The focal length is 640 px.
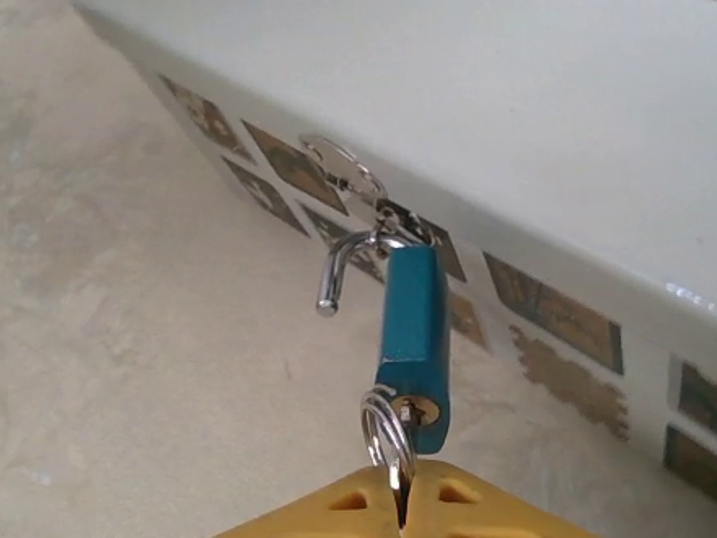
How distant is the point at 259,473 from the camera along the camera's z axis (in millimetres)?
172

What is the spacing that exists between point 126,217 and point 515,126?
0.634ft

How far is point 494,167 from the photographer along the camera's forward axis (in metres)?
0.094

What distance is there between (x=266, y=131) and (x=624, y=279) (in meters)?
0.087

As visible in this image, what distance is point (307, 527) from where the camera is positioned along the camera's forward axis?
7.4 cm

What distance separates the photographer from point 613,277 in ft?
0.268

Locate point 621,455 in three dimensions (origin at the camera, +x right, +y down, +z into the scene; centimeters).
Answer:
(6.0, 4.2, 14.1)

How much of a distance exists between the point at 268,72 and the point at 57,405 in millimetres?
142

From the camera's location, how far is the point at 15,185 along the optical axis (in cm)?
29.4

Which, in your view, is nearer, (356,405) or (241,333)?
(356,405)

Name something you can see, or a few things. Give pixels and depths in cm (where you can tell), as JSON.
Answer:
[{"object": "pale box", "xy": [569, 92], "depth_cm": 9.6}, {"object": "small blue padlock", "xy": [414, 317], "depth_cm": 9.4}, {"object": "key ring", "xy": [380, 431]}]

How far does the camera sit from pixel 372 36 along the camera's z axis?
4.71 inches

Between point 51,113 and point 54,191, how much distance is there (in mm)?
61

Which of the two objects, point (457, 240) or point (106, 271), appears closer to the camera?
point (457, 240)

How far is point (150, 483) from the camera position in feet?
0.598

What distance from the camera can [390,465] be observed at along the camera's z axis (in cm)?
8.7

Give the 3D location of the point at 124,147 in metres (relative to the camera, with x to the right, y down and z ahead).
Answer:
(-0.099, -0.052, 0.280)

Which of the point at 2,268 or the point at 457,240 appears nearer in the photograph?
the point at 457,240
